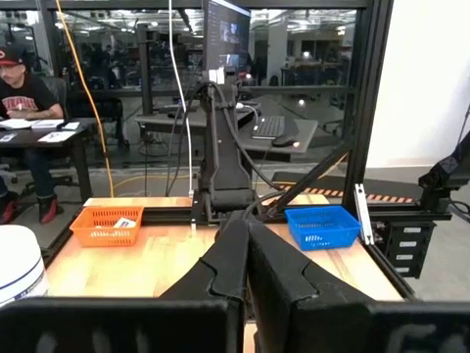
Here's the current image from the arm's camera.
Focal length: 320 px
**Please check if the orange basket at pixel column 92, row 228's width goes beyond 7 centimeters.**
yes

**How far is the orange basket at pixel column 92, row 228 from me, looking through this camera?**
around 0.733 meters

